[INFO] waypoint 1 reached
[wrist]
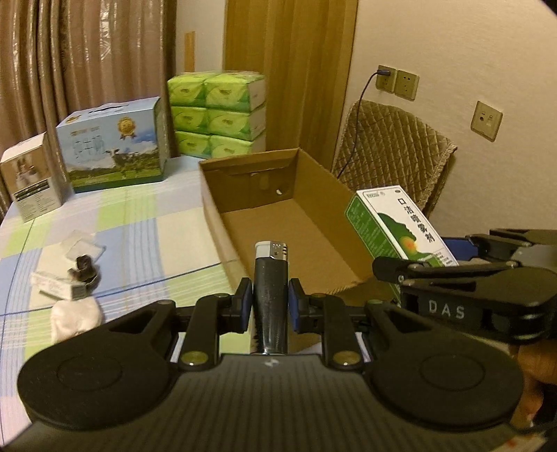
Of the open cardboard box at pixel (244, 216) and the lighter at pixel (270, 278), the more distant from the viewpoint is the open cardboard box.
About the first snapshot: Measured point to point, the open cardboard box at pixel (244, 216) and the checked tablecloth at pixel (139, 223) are 0.23 m apart.
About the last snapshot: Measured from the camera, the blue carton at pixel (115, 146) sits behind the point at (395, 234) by 0.36 m.
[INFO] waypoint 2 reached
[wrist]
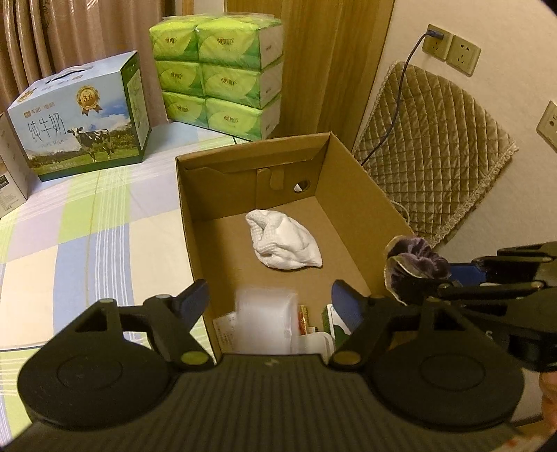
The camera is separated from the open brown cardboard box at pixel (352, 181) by 0.32 m.
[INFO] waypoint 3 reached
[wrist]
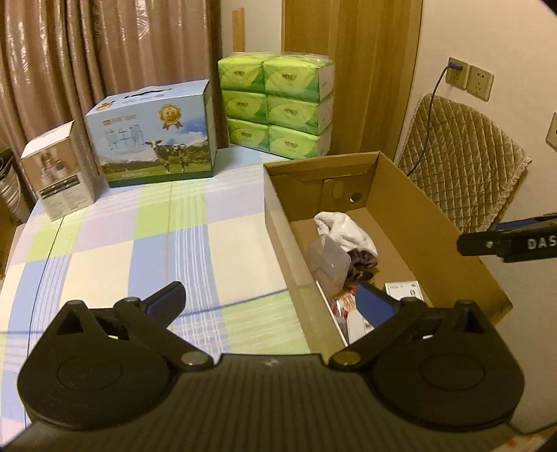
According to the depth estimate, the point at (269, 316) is 0.34 m from the camera.
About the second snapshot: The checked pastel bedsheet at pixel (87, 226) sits 0.36 m from the camera.
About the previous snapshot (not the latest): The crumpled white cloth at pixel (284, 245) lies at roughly 0.32 m from the camera.
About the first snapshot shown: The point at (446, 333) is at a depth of 0.06 m.
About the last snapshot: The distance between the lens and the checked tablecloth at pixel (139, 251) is 0.42 m.
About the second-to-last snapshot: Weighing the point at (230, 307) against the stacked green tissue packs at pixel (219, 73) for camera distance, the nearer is the point at (230, 307).
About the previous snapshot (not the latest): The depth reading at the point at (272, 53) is 0.39 m.
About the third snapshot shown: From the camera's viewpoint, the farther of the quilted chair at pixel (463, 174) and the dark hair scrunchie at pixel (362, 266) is the quilted chair.
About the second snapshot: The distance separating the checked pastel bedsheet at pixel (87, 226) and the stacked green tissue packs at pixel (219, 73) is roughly 0.36 m.
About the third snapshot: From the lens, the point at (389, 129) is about 0.84 m away.
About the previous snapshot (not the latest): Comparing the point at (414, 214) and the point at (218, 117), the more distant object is the point at (414, 214).
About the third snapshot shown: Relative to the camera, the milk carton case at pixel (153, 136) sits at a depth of 0.48 m.
